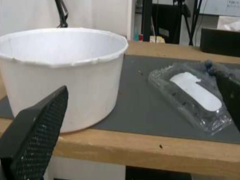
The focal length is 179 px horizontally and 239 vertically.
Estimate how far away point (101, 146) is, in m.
0.25
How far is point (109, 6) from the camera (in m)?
0.82
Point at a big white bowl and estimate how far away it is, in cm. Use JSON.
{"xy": [60, 72], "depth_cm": 22.6}
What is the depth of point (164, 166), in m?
0.25
